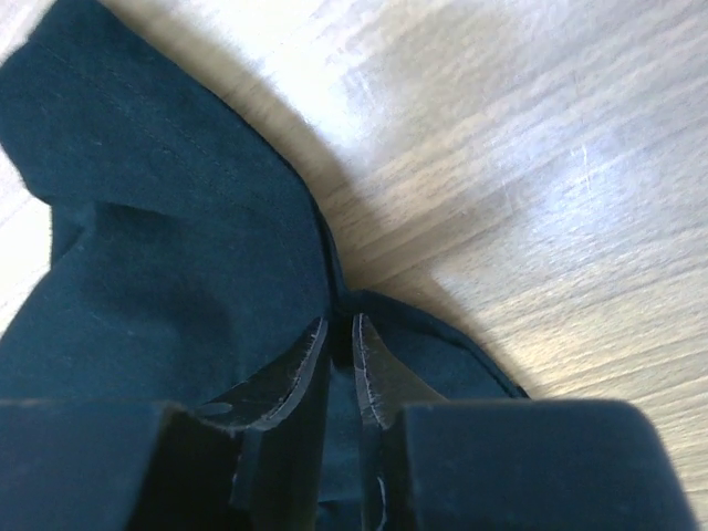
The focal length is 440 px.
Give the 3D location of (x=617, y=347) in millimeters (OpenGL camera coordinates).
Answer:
(99, -30, -165)

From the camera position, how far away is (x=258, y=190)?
152mm

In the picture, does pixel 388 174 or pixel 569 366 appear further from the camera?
pixel 569 366

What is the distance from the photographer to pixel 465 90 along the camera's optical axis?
0.440ft

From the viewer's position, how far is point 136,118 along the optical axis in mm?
144

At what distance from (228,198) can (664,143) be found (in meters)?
0.141

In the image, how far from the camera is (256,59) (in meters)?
0.141

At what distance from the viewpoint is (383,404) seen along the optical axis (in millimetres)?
76

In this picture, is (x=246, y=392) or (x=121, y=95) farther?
(x=121, y=95)

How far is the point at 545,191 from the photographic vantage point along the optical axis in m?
0.144

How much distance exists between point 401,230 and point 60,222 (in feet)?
0.438

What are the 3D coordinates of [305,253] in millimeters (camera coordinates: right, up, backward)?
(-19, 5, -162)

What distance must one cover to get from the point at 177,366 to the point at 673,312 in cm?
19.3

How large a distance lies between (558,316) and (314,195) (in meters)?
0.101

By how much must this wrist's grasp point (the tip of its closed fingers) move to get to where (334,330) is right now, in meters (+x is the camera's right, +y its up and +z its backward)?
(-0.003, -0.004, -0.019)

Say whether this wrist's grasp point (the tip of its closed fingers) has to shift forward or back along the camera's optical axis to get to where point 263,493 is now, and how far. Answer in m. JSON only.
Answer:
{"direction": "back", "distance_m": 0.091}

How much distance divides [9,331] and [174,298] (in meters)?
0.083

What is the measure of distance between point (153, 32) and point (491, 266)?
141 millimetres

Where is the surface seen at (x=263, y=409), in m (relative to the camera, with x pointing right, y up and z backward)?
(-0.015, -0.023, -0.072)

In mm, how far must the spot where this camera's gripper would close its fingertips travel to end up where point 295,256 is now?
33

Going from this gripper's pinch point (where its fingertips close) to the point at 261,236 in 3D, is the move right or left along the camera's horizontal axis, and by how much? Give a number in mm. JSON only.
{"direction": "left", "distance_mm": 30}

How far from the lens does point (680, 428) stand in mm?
176

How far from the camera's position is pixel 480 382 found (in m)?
0.175

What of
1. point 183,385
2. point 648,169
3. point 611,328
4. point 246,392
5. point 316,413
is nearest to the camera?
point 246,392

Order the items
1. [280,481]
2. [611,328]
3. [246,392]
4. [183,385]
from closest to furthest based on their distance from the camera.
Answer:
[280,481]
[246,392]
[611,328]
[183,385]

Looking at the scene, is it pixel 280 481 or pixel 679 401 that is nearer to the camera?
pixel 280 481

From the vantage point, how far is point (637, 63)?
0.123 metres
